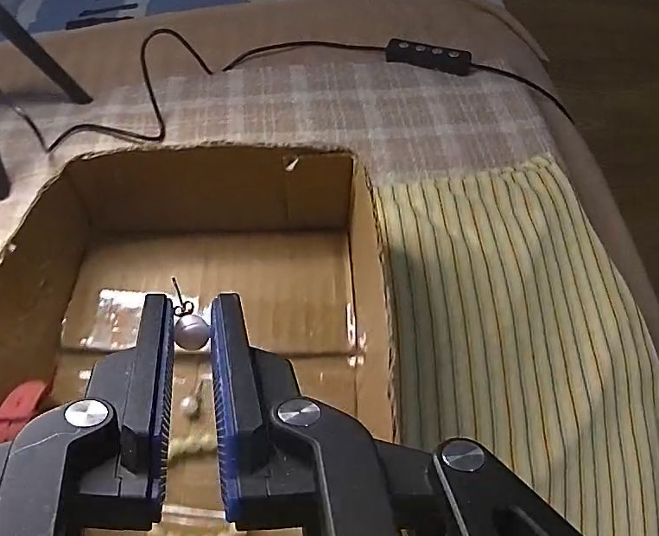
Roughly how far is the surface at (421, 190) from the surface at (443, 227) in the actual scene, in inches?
1.2 in.
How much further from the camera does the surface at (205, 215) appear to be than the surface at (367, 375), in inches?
2.2 in.
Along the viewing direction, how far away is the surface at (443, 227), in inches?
12.1 in.
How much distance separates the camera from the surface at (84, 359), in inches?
10.1 in.
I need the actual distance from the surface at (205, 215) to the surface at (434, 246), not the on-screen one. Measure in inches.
5.1 in.
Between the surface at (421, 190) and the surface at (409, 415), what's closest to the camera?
The surface at (409, 415).
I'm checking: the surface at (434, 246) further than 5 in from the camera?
Yes.
